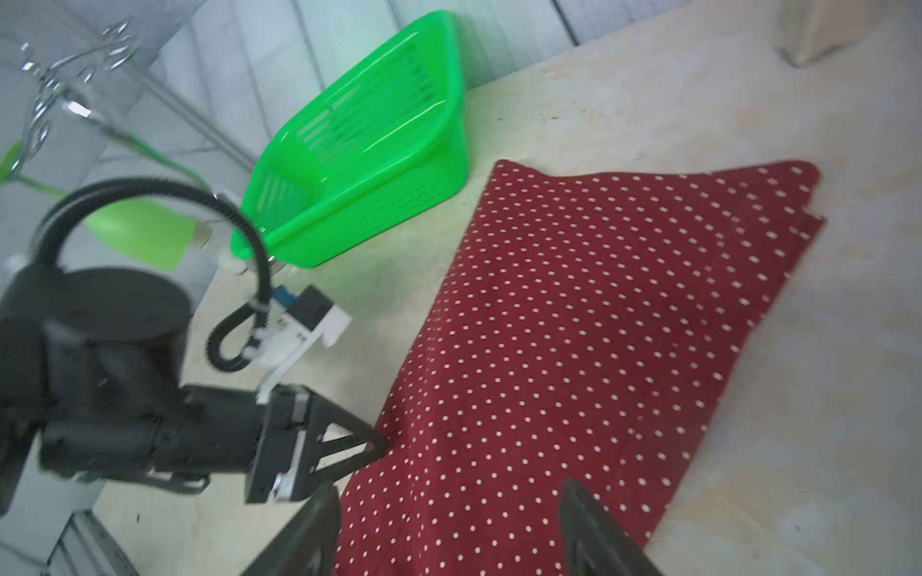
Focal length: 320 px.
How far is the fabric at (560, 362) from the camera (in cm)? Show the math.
Actual span ≈ 21.8 cm
Edge pixels: (434, 304), (705, 429)
Apparent span = √((705 − 434)² + (429 − 304)²) = 298 px
Depth = focal length × actual span / apparent span = 320 × 21.8 / 298 = 23.4 cm
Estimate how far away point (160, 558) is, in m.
0.39
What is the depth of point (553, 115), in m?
0.35
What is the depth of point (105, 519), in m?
0.49
